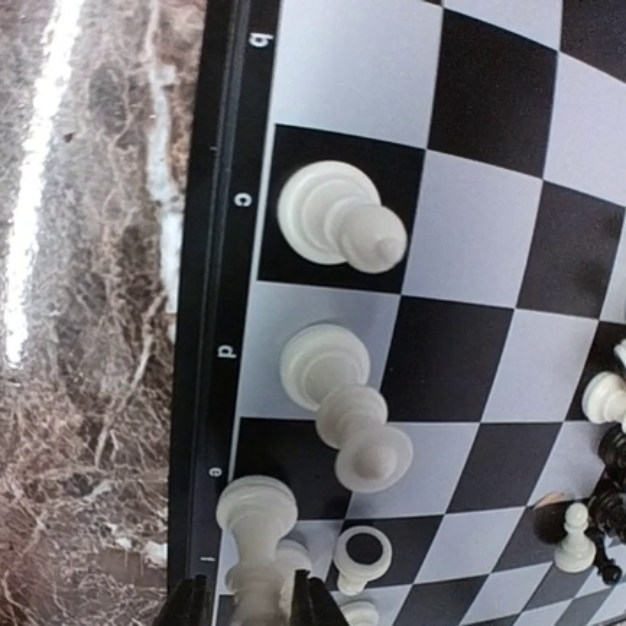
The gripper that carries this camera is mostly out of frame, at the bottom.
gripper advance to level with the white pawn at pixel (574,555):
29 millimeters
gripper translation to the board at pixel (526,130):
61 millimeters to the right, 91 millimeters up, 40 millimeters forward
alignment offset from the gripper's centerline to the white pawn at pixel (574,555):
112 millimeters to the right, 35 millimeters down
